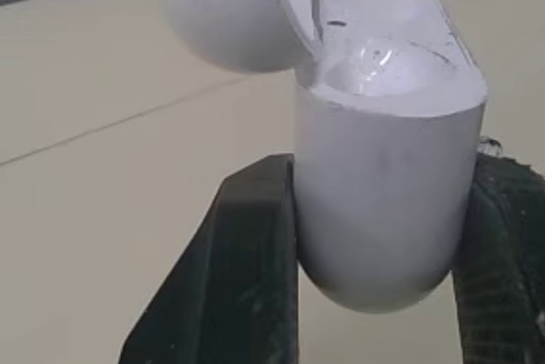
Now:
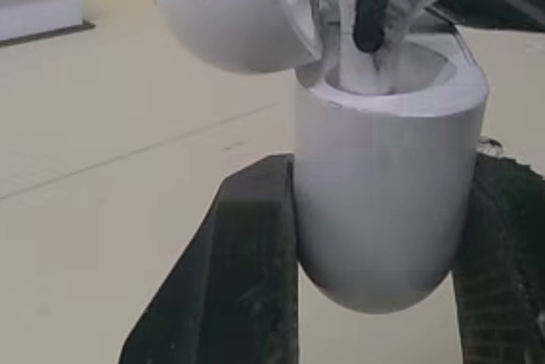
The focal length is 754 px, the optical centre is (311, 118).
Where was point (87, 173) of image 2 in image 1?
[226, 88]
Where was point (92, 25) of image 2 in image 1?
out of view
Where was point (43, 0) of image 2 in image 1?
out of view
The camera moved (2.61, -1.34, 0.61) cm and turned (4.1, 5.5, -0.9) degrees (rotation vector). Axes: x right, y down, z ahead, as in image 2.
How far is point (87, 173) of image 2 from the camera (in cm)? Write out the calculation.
Match in image 1: (226, 88)
Lens distortion: small
Without the rotation = (226, 88) rotated by (-4.1, -5.5, 0.9) degrees = (152, 140)
Disparity in x = 152 - 87 = 65 px
Pixels from centre = 152 - 311 = -159 px
Depth = (focal length · move right - pixels from centre · move ahead) / disparity = (754 · 2.61 - (-159) · 0.61) / 65 = (1967.94 - (-96.99)) / 65 = 2064.93 / 65 = 31.8 cm
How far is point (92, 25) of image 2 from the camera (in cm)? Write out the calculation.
Match in image 1: out of view, so can't triangulate
Estimated depth ≈ 48.4 cm
